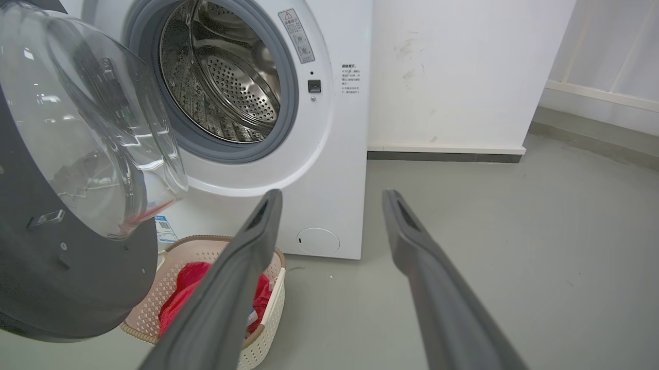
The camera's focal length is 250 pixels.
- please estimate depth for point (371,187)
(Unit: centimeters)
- 99.6 centimeters
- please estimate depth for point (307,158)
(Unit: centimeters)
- 53.2 centimeters
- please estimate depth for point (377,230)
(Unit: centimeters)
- 81.0 centimeters
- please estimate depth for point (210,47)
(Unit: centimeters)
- 77.7 centimeters
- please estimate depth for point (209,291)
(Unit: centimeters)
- 6.6 centimeters
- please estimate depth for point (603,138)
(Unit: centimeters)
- 114.5 centimeters
